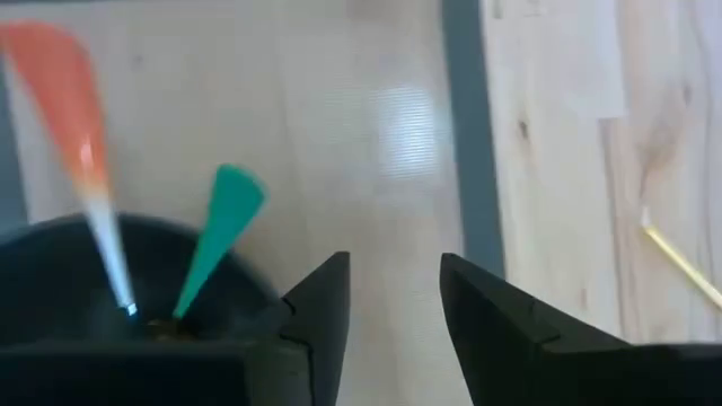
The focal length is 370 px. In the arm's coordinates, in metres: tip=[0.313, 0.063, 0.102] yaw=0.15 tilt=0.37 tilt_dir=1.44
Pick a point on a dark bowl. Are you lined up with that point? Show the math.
Dark bowl: pixel (59, 306)
Going straight down, the gripper lands at: (360, 234)
Error right in the image: about -0.162 m
Error up in the image: about -0.036 m
Image right, in the arm's axes = (cos(yaw), sin(yaw)) = (cos(0.15), sin(0.15)) = (0.989, 0.149)
Image up, in the arm's axes = (-sin(yaw), cos(yaw)) = (-0.149, 0.989)
Move = error right * image right + error up * image up = -0.162 * (0.989, 0.149) + (-0.036) * (-0.149, 0.989) = (-0.155, -0.060) m
Target = tip + move = (0.313, 0.063) + (-0.155, -0.060) = (0.158, 0.003) m
Length of the move = sqrt((-0.155)^2 + (-0.060)^2) = 0.166 m
Lined up (within 0.02 m)? 0.166 >= 0.02, so no
